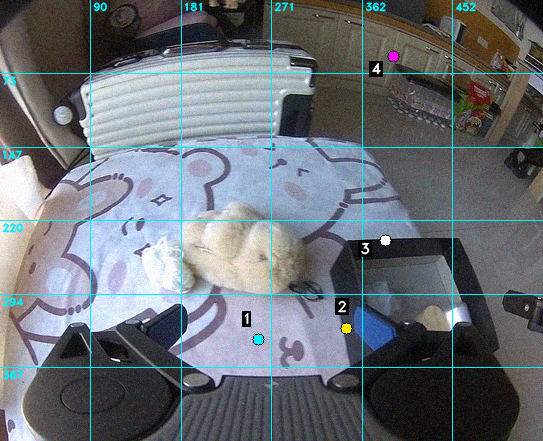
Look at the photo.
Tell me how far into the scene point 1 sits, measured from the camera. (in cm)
27.4 centimetres
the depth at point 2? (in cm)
27.3 centimetres
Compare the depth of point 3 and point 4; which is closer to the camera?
Point 3
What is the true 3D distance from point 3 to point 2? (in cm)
11.3 centimetres
